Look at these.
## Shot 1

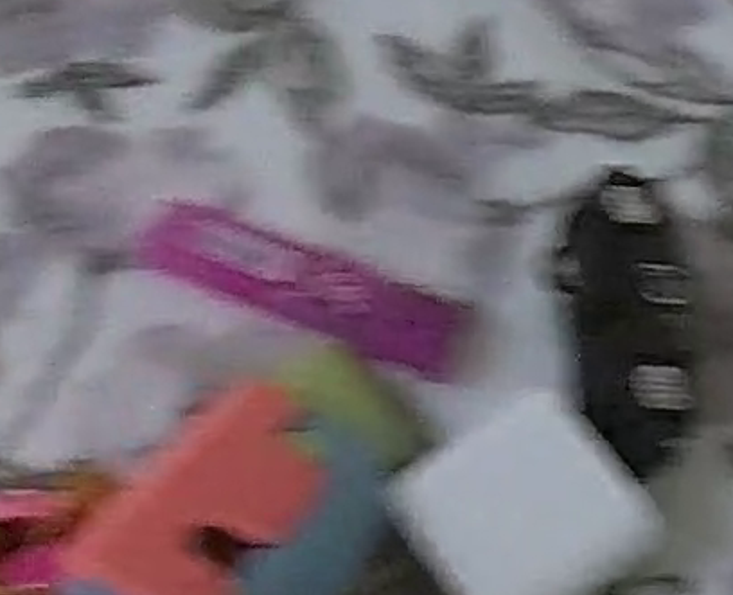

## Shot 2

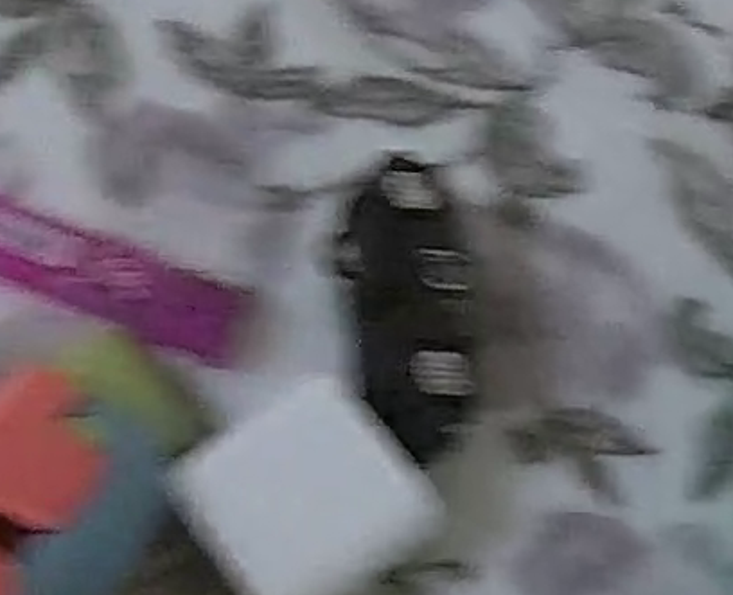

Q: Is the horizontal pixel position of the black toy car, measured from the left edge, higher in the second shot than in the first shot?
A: no
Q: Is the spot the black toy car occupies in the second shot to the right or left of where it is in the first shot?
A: left
